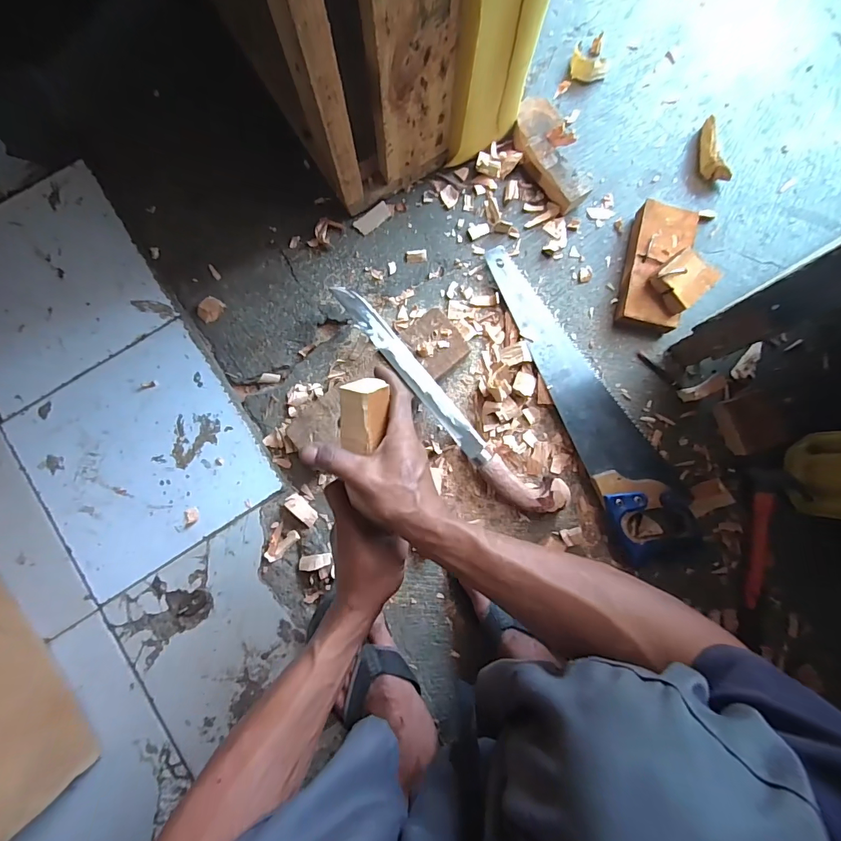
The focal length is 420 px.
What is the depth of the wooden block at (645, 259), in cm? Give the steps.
Opposite edges: (668, 204), (645, 326)
Physical span ≈ 18.1 cm
Apparent span = √((668 − 645)² + (326 − 204)²) = 124 px
Distance from the camera = focal length × physical span / apparent span = 420 × 18.1 / 124 = 61.3 cm
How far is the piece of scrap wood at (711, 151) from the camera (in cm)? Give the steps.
Opposite edges: (708, 117), (727, 181)
Physical span ≈ 10.1 cm
Apparent span = √((727 − 708)² + (181 − 117)²) = 67 px
Distance from the camera = focal length × physical span / apparent span = 420 × 10.1 / 67 = 63.3 cm
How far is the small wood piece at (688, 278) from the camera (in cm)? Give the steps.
Opposite edges: (667, 311), (714, 267)
Physical span ≈ 8.9 cm
Apparent span = √((714 − 667)² + (311 − 267)²) = 64 px
Distance from the camera = focal length × physical span / apparent span = 420 × 8.9 / 64 = 58.4 cm
